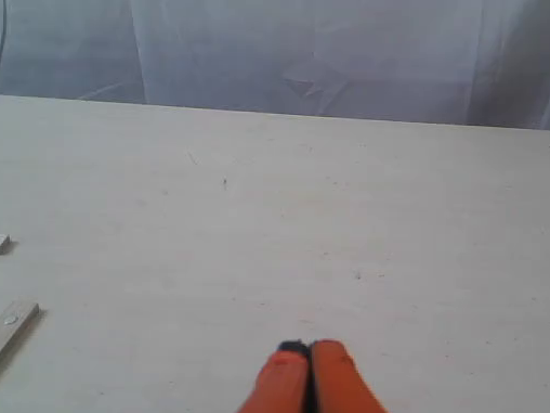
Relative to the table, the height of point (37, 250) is 0.00 m.
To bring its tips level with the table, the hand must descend 0.17 m.
